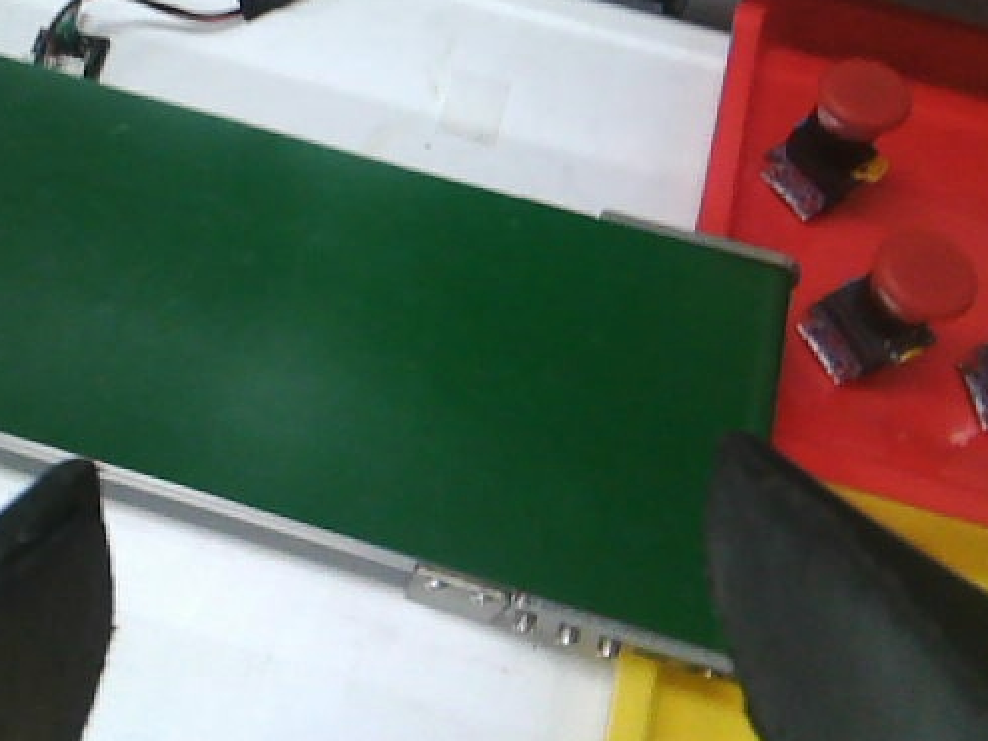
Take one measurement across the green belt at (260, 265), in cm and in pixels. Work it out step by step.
Physical span ≈ 14.1 cm
Edges: (202, 490), (293, 140)
Span in pixels = sqrt((293 - 202)^2 + (490 - 140)^2) = 362 px
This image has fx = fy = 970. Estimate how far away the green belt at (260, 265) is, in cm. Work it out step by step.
Distance = focal length * physical span / span in pixels = 970 * 14.1 / 362 = 37.8 cm
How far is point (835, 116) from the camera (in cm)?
40.4
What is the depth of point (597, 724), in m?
0.37
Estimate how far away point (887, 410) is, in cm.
42.1
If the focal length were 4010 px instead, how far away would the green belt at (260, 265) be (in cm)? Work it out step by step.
Distance = focal length * physical span / span in pixels = 4010 * 14.1 / 362 = 156.2 cm
